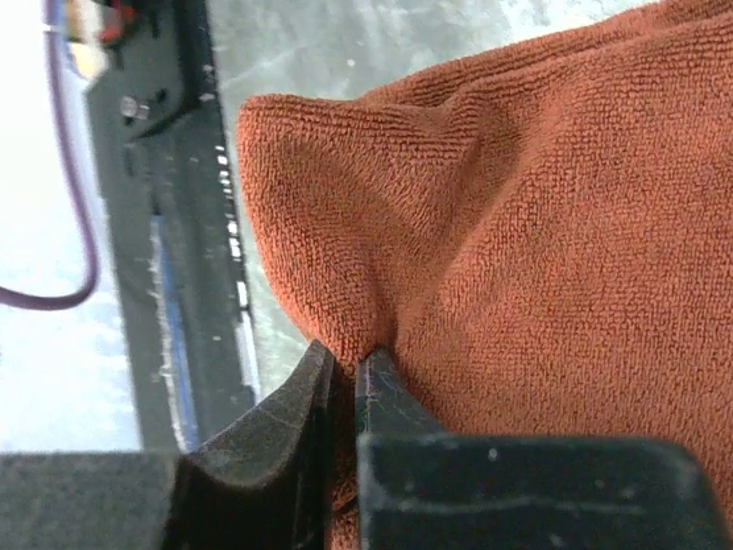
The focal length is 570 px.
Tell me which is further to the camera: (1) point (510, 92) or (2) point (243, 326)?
(2) point (243, 326)

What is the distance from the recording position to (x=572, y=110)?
12.6cm

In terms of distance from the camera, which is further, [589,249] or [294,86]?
[294,86]

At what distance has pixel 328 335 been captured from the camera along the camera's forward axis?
0.13 meters

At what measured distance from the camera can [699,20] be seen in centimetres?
11.6

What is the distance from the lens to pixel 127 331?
13.20 inches

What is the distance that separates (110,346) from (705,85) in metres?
0.34

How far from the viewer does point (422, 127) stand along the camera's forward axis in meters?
0.13

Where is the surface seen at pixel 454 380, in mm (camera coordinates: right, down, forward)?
(21, 26, 139)

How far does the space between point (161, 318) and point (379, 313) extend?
0.670 ft

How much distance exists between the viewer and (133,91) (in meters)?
0.30

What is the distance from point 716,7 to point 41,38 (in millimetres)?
415

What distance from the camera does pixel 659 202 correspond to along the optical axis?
11.9cm

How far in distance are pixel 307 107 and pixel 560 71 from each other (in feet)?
0.19

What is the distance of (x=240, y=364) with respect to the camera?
0.882 ft

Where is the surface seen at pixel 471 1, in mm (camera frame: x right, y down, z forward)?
(32, -83, 173)

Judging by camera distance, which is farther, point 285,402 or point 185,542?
point 285,402

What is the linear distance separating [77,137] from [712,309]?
37.0 cm

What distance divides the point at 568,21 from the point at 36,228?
40.9 centimetres

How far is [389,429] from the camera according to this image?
8.5cm

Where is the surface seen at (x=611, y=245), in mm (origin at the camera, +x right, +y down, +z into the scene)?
(53, -6, 124)

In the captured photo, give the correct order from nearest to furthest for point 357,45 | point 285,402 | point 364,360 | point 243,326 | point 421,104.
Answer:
point 285,402 < point 364,360 < point 421,104 < point 357,45 < point 243,326

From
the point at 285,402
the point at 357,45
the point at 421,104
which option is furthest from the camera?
the point at 357,45
